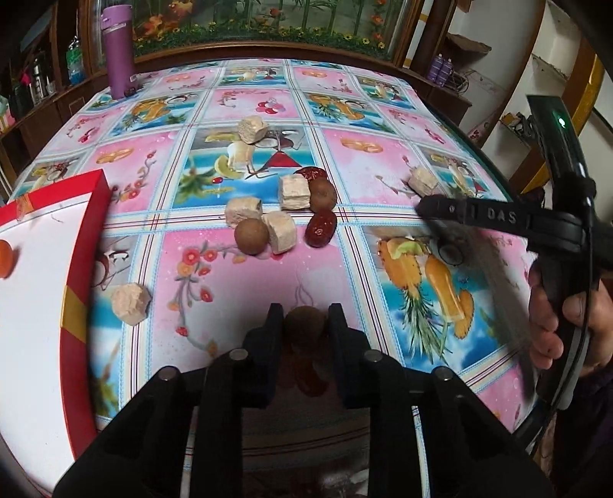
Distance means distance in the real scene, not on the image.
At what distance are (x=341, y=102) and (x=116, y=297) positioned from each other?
0.395 m

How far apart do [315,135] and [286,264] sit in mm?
170

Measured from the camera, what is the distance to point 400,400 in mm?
55

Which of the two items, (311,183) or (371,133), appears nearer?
(311,183)

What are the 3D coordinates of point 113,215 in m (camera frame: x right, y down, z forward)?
(-0.155, -0.030, 0.144)

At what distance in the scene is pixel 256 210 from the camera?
14.2cm

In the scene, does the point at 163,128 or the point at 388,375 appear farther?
the point at 163,128

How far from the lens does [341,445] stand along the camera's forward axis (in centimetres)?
8.8

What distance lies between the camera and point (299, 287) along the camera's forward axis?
0.457ft

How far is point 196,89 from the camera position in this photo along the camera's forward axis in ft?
0.974

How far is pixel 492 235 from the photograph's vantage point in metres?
0.212

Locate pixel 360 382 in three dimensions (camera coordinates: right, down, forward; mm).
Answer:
(19, 43, 69)

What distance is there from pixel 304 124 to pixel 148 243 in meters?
0.217

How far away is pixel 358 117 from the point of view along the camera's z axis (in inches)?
11.84

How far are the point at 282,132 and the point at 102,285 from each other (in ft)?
0.739

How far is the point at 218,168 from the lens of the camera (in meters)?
0.188

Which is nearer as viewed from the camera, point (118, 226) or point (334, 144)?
point (118, 226)
